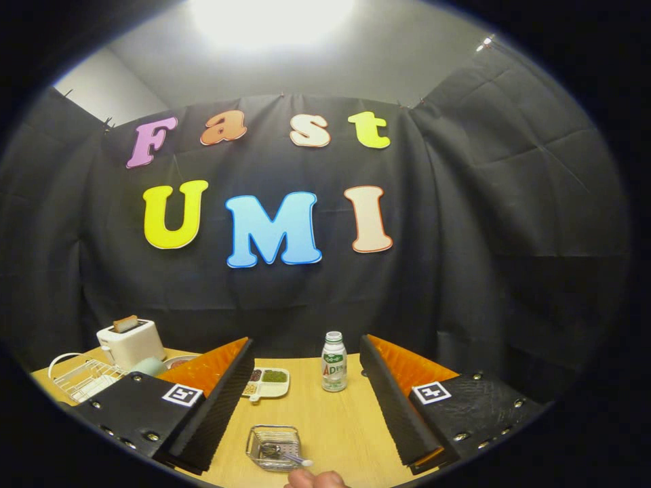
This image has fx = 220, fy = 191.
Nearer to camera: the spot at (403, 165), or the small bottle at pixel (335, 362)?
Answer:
the small bottle at pixel (335, 362)
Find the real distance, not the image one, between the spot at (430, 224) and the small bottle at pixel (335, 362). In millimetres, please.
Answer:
705 millimeters
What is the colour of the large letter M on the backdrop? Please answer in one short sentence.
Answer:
The letter M is blue.
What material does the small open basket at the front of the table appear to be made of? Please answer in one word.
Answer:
Metal
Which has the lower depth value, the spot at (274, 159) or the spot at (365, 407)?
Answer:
the spot at (365, 407)
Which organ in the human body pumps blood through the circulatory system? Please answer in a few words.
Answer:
The heart
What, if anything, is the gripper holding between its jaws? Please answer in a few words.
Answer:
Nothing; it is open
